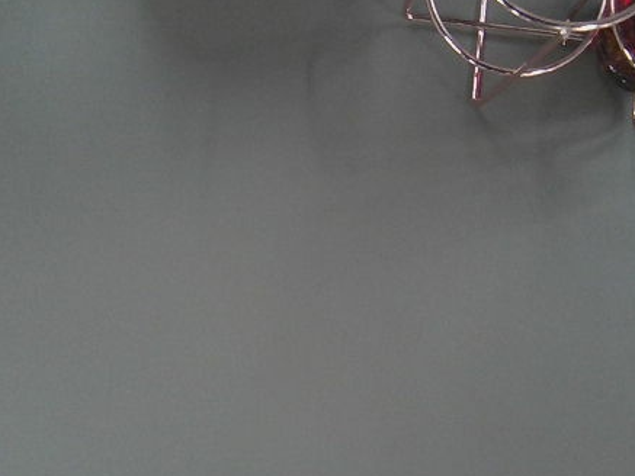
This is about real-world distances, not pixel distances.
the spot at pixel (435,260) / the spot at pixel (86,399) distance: 19.5 centimeters
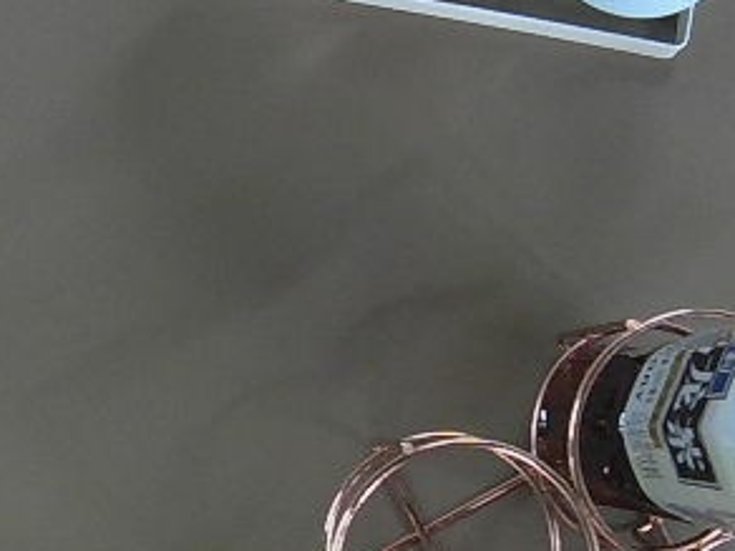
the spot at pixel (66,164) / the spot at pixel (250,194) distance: 7.6 centimeters
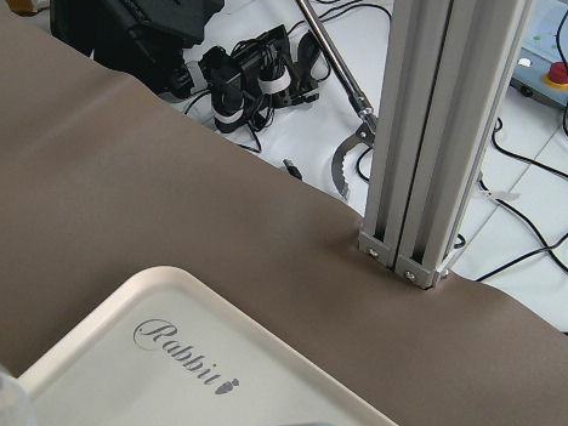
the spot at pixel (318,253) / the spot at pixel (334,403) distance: 12.1 centimeters
